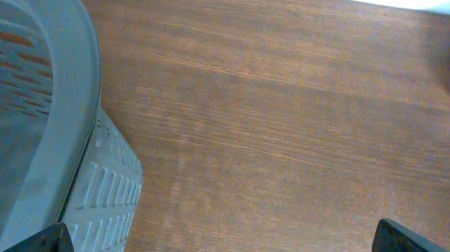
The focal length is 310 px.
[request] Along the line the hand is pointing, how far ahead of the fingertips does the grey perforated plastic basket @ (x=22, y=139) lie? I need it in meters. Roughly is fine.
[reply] 0.27
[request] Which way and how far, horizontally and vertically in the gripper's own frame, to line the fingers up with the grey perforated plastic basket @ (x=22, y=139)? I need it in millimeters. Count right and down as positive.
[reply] (-254, 106)
